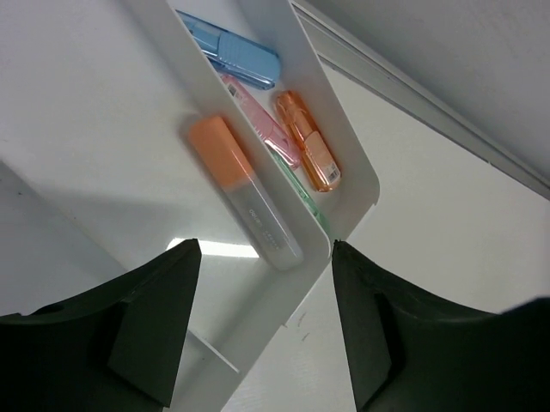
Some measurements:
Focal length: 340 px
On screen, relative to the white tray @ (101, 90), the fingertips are lower.
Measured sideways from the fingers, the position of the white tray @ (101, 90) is 86 mm left.
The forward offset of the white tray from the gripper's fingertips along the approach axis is 80 mm.
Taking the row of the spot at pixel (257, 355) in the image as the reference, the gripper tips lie above it.
